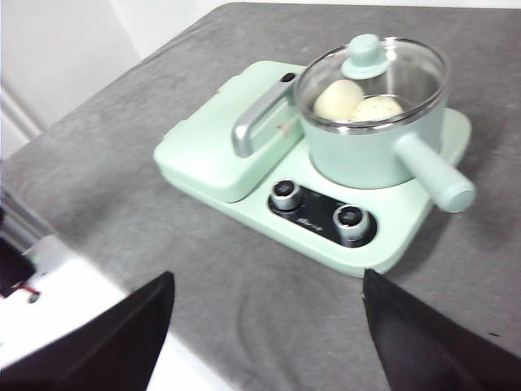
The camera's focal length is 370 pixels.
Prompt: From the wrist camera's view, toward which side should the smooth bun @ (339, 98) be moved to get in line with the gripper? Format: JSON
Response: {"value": "left"}

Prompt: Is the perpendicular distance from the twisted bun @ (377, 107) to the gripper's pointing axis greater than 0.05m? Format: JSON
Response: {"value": true}

